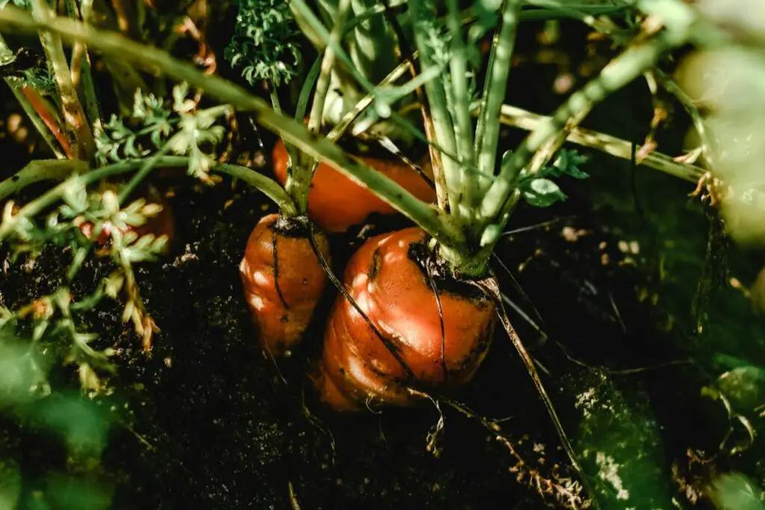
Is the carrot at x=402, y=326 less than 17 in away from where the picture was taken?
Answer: yep
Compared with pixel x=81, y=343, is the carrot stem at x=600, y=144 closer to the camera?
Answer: nope
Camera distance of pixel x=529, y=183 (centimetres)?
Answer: about 17.8 cm
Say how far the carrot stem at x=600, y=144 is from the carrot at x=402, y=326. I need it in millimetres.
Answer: about 81 mm
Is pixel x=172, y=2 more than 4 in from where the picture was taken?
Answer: yep
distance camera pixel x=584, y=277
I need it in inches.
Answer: about 10.8 in
